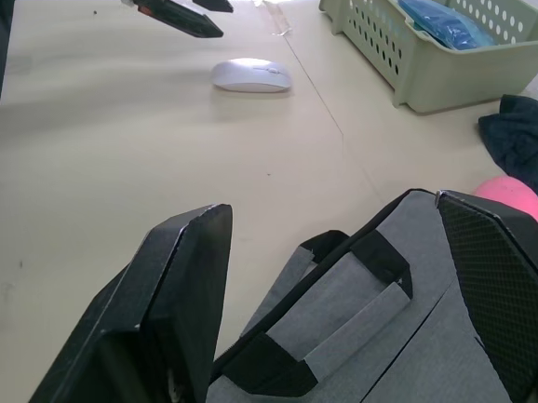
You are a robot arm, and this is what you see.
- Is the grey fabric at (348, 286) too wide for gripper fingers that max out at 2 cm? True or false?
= True
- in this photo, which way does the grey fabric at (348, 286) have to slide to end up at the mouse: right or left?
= left
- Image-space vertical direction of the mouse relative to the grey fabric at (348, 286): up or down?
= up
